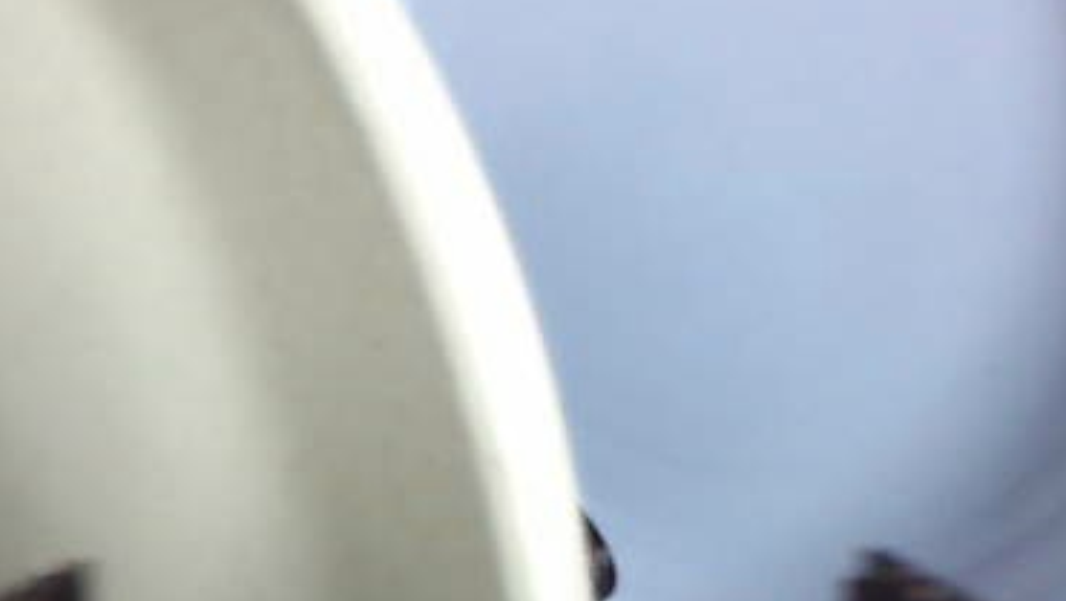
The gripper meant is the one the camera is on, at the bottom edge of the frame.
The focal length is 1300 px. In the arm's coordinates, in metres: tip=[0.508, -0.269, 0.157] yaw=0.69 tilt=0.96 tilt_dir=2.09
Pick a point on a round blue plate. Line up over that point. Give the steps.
Round blue plate: at (883, 162)
Going straight down, the gripper lands at: (471, 599)
Error right in the image ~ 0.074 m
Error up in the image ~ 0.090 m
Image right, in the arm's axes = (cos(yaw), sin(yaw)) = (cos(0.69), sin(0.69)) = (0.771, 0.637)
Image up, in the arm's axes = (-sin(yaw), cos(yaw)) = (-0.637, 0.771)
Move = error right * image right + error up * image up = 0.074 * (0.771, 0.637) + 0.090 * (-0.637, 0.771) = (0.000, 0.117) m
New position = tip + move = (0.508, -0.269) + (0.000, 0.117) = (0.508, -0.152) m
Distance to move = sqrt(0.000**2 + 0.117**2) = 0.117 m
Already lined up (within 0.02 m)? 0.117 >= 0.02, so no
